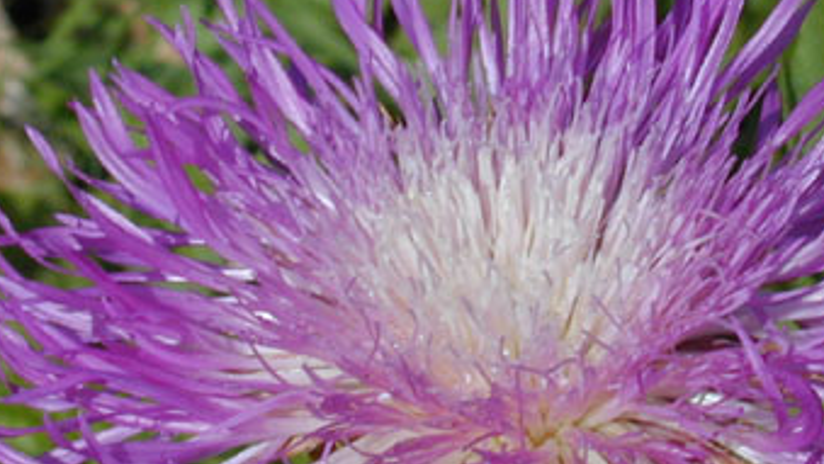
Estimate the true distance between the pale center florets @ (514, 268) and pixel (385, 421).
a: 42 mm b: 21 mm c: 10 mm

b

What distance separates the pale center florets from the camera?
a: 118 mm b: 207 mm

b

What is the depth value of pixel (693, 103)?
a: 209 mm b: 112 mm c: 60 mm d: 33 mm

a

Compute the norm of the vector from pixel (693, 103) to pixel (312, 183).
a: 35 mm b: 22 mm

a

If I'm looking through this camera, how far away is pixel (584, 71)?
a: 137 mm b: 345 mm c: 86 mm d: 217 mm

d

